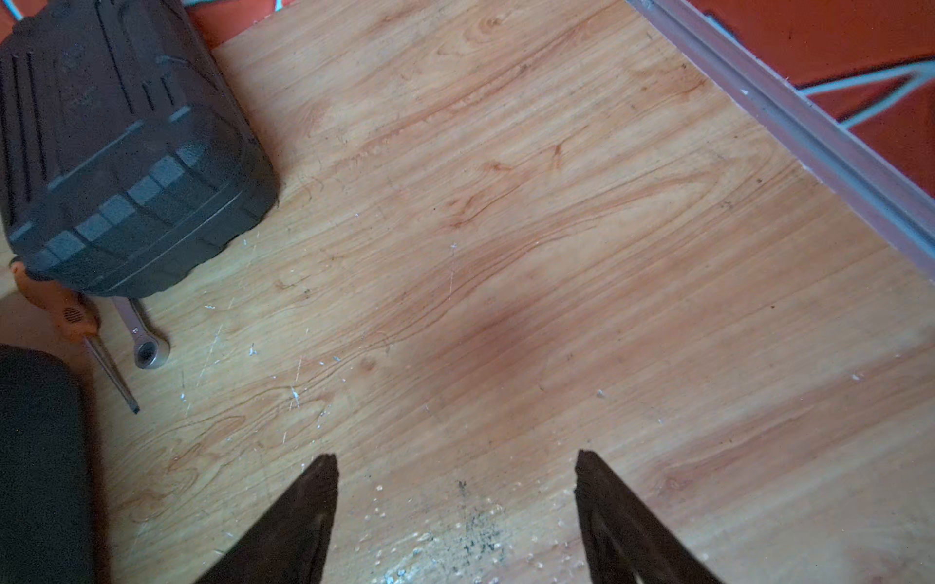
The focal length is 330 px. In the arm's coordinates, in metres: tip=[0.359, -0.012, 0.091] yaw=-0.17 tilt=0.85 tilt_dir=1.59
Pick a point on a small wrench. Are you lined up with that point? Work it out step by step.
Small wrench: pixel (151, 347)
Spot straight below the gripper: (492, 450)
Offset right in the image ≈ -0.223 m
Offset up in the image ≈ 0.053 m
Image right, in the arm's axes = (cos(yaw), sin(yaw)) = (cos(-0.17), sin(-0.17)) = (0.986, -0.169)
Image up, in the arm's axes = (-sin(yaw), cos(yaw)) = (0.169, 0.986)
Move = offset right × image right + offset up × image up = -0.223 × (0.986, -0.169) + 0.053 × (0.169, 0.986) = (-0.211, 0.090) m
New position = tip + move = (0.359, -0.012) + (-0.211, 0.090) = (0.148, 0.078) m
Length of the move = √((-0.211)² + 0.090²) = 0.229 m
Lined up (within 0.02 m)? 0.229 ≥ 0.02, so no
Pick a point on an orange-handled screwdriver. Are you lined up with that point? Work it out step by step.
Orange-handled screwdriver: pixel (73, 319)
Spot straight below the gripper: (492, 450)
Offset right in the image ≈ -0.286 m
Offset up in the image ≈ 0.072 m
Image right, in the arm's axes = (cos(yaw), sin(yaw)) = (cos(-0.17), sin(-0.17)) = (0.986, -0.169)
Image up, in the arm's axes = (-sin(yaw), cos(yaw)) = (0.169, 0.986)
Move = offset right × image right + offset up × image up = -0.286 × (0.986, -0.169) + 0.072 × (0.169, 0.986) = (-0.270, 0.119) m
New position = tip + move = (0.359, -0.012) + (-0.270, 0.119) = (0.089, 0.107) m
Length of the move = √((-0.270)² + 0.119²) = 0.295 m
Lined up (within 0.02 m)? 0.295 ≥ 0.02, so no
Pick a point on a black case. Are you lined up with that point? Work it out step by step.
Black case: pixel (138, 177)
Spot straight below the gripper: (492, 450)
Offset right in the image ≈ -0.180 m
Offset up in the image ≈ 0.125 m
Image right, in the arm's axes = (cos(yaw), sin(yaw)) = (cos(-0.17), sin(-0.17)) = (0.986, -0.169)
Image up, in the arm's axes = (-sin(yaw), cos(yaw)) = (0.169, 0.986)
Move = offset right × image right + offset up × image up = -0.180 × (0.986, -0.169) + 0.125 × (0.169, 0.986) = (-0.156, 0.154) m
New position = tip + move = (0.359, -0.012) + (-0.156, 0.154) = (0.203, 0.142) m
Length of the move = √((-0.156)² + 0.154²) = 0.219 m
Lined up (within 0.02 m)? 0.219 ≥ 0.02, so no
